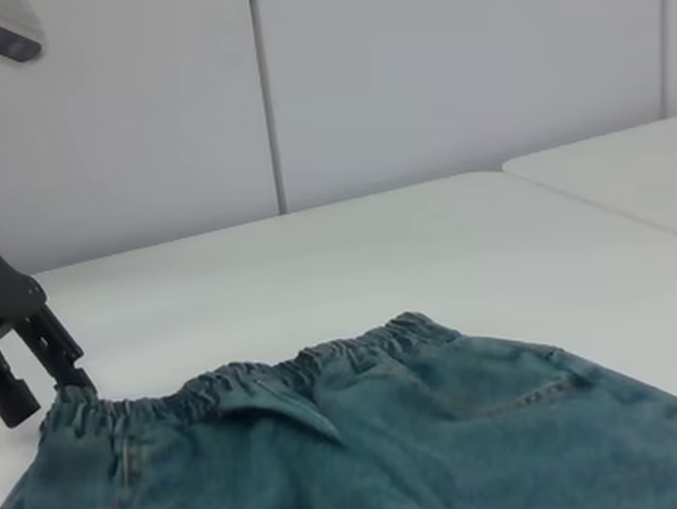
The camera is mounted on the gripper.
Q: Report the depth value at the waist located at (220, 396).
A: That's 58.9 cm.
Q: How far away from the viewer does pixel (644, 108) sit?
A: Looks like 104.1 cm.
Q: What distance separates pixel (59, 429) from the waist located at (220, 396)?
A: Approximately 8.9 cm.
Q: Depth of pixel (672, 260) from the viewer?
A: 72.8 cm or so.
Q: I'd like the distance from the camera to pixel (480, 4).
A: That's 94.7 cm.
